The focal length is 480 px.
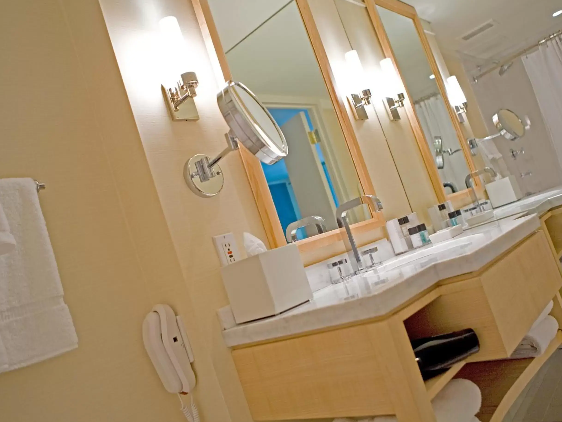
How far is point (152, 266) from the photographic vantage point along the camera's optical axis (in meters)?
1.19

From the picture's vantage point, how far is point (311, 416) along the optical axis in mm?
995

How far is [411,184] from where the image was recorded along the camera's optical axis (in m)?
2.37

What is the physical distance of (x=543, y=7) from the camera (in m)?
3.55

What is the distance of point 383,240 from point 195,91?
1.01m

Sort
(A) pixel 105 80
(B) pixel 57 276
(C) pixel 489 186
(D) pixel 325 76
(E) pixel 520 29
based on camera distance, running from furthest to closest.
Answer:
(E) pixel 520 29 > (C) pixel 489 186 > (D) pixel 325 76 > (A) pixel 105 80 > (B) pixel 57 276

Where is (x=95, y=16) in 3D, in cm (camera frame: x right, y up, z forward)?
(-46, 48, 120)

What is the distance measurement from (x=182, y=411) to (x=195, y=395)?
5 cm

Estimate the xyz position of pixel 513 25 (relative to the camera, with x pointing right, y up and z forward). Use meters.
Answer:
(1.78, 1.42, 3.69)

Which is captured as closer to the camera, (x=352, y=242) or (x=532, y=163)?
(x=352, y=242)

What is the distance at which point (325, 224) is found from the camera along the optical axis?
160 cm

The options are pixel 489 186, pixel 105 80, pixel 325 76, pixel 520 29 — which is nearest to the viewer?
pixel 105 80

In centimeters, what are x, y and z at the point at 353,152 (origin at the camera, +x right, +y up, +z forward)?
(29, 24, 195)

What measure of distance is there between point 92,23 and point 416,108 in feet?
6.29

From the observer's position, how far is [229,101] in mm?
1156

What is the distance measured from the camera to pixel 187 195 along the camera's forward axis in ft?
3.90

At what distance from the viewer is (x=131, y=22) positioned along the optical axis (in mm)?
1243

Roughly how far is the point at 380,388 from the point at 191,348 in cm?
46

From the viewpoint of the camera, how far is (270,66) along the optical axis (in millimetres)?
1645

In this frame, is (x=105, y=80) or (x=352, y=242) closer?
(x=105, y=80)

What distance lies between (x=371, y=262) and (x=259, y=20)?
3.03ft

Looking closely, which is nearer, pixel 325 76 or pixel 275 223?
pixel 275 223

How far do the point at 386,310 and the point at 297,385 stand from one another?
274 mm
